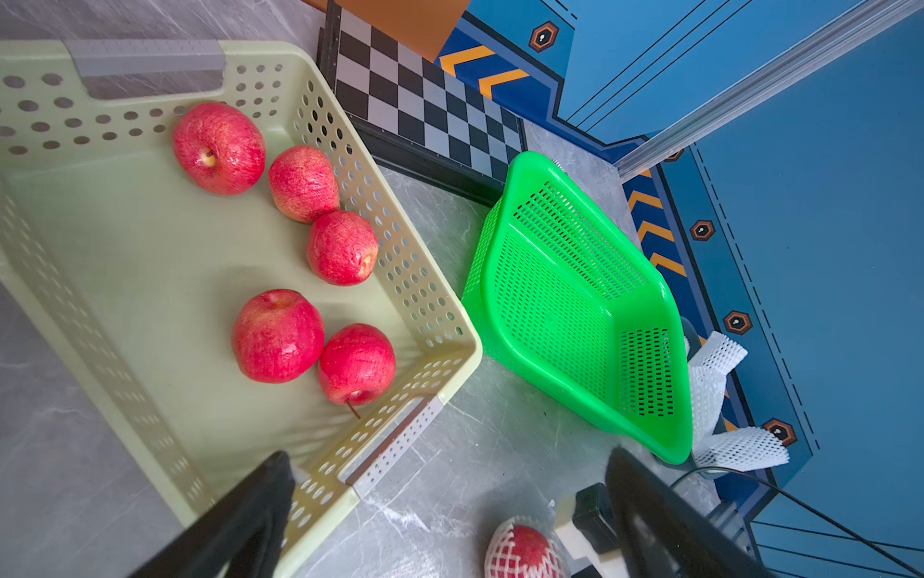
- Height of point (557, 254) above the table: 2 cm
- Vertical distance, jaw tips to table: 21 cm
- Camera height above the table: 30 cm
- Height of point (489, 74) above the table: 2 cm
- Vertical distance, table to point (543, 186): 8 cm
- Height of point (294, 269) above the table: 0 cm
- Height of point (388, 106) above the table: 4 cm
